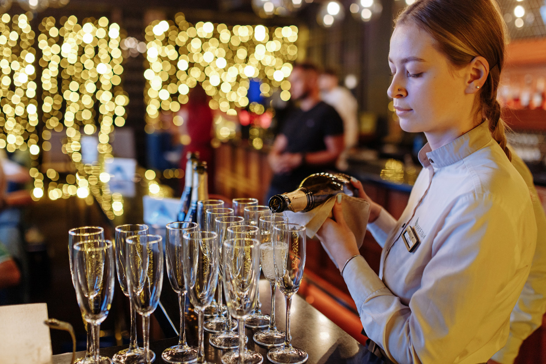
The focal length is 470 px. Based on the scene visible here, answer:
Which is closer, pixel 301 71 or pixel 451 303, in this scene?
pixel 451 303

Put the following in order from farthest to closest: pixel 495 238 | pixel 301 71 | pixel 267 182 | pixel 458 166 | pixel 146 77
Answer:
pixel 146 77, pixel 267 182, pixel 301 71, pixel 458 166, pixel 495 238

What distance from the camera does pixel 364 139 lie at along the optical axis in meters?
7.04

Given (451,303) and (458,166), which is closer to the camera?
(451,303)

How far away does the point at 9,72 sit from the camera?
24.1ft

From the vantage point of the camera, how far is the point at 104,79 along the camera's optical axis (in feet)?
26.0

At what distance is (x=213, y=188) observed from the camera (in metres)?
4.57

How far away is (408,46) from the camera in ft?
3.50

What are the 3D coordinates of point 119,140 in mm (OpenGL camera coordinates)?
(-1819, 487, -5552)

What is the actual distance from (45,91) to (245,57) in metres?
3.44

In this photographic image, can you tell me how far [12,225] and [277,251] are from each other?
2481 millimetres

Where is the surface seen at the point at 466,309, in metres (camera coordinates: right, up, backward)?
(0.38, -0.25, -0.91)

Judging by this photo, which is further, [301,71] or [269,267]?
[301,71]

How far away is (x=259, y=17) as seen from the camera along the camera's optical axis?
8709mm

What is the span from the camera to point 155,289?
0.94 meters

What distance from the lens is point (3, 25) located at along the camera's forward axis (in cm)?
720

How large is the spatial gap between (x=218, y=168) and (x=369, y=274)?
651 cm

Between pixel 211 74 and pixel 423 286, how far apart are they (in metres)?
8.01

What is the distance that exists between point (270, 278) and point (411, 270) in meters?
0.33

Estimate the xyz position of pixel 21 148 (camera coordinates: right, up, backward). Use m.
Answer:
(-3.99, 0.53, -7.46)

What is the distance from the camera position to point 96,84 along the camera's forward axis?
790 cm

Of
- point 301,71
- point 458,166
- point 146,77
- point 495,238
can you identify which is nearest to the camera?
point 495,238

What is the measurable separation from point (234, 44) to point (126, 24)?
6.24 feet
